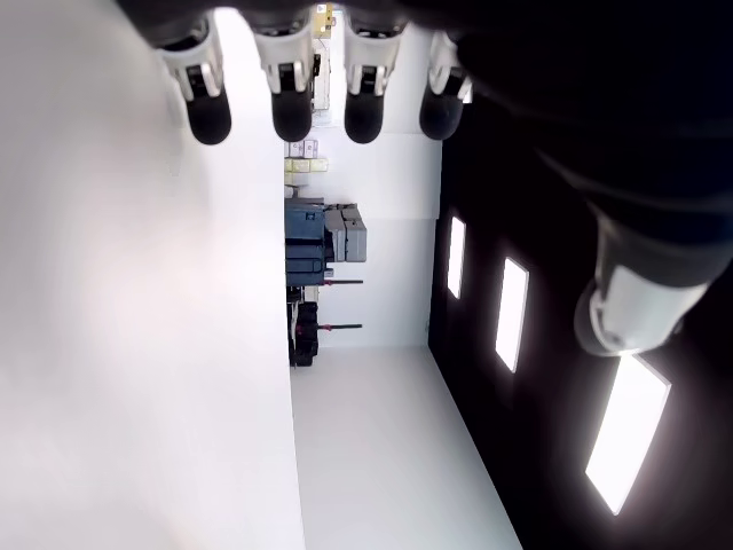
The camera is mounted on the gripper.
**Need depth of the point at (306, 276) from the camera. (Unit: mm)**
5043 millimetres

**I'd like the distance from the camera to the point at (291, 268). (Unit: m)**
5.019 metres

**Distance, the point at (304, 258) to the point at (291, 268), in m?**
0.178 metres

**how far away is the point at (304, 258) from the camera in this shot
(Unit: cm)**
498.3 centimetres

